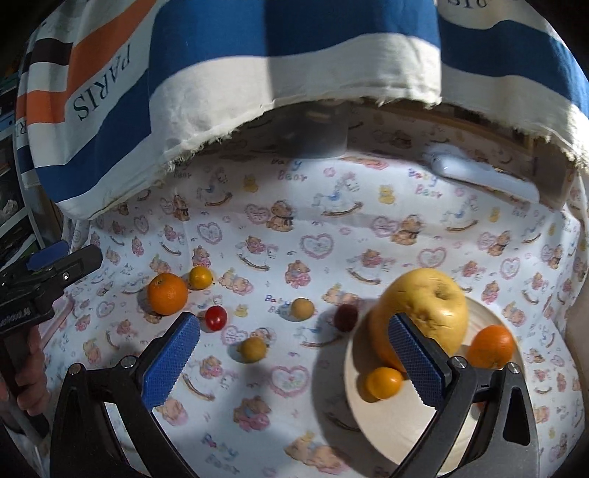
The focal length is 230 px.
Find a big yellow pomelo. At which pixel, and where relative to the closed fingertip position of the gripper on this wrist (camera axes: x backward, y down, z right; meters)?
[423, 313], offset (-0.003, 0.008, 0.088)

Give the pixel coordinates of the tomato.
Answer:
(215, 317)

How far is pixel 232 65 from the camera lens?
97 mm

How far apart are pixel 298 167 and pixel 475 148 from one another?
0.918 ft

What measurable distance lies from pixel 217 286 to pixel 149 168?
164 mm

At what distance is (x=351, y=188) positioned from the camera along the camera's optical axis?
0.199 metres

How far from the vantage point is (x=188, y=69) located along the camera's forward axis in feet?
0.273

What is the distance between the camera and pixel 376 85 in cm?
10.7

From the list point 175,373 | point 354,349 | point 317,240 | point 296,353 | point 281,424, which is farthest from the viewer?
point 317,240

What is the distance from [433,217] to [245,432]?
25.5cm

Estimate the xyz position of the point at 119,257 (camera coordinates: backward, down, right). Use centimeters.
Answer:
(-31.5, 1.8, -31.4)

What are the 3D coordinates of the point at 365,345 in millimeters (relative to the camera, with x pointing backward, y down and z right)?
(-177, 84, 62)

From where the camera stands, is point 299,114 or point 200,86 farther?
point 299,114

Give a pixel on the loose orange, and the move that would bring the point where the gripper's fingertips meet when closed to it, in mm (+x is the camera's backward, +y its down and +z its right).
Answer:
(168, 293), offset (-84, 13, -137)

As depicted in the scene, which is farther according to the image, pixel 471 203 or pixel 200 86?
pixel 471 203

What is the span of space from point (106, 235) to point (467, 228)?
54.4cm

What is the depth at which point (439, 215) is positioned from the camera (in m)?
0.190

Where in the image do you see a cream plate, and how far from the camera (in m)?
(390, 412), 0.132 m

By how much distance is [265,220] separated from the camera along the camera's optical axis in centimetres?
24.0

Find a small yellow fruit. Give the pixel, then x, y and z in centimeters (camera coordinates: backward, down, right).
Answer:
(383, 382), at (-13.7, 10.1, 6.6)

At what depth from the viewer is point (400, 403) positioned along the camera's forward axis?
0.447 feet

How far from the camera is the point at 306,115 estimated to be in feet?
0.612
